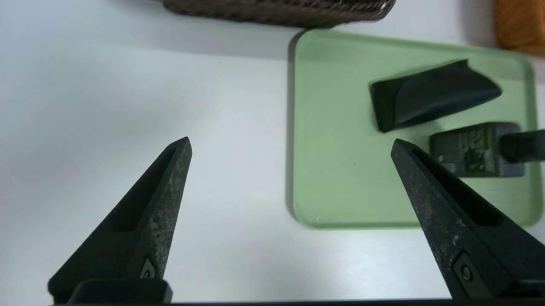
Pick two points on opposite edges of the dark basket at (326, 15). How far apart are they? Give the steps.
True size ≈ 25.2 cm
Opposite edges: (181, 14), (387, 14)
Apparent size = 387 - 181 = 206 px
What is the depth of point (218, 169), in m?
0.35
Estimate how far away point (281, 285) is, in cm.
34.5
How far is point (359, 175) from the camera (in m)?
0.37
